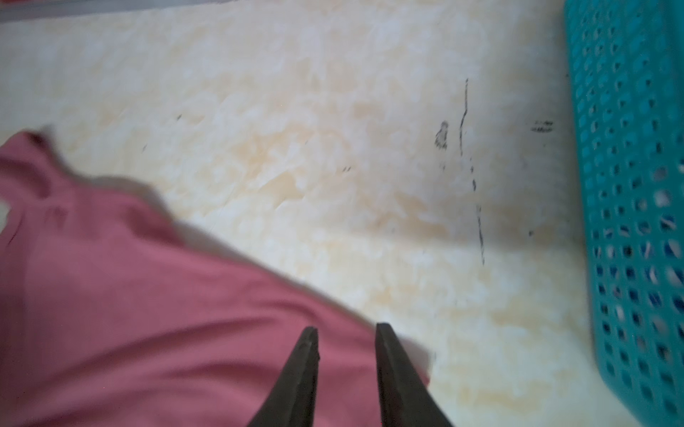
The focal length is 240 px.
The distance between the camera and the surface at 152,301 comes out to 22.2 cm.
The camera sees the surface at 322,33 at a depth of 24.6 cm.
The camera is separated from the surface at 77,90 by 29.3 cm.
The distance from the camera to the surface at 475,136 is 20.0 cm.
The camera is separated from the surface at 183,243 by 22.8 cm.
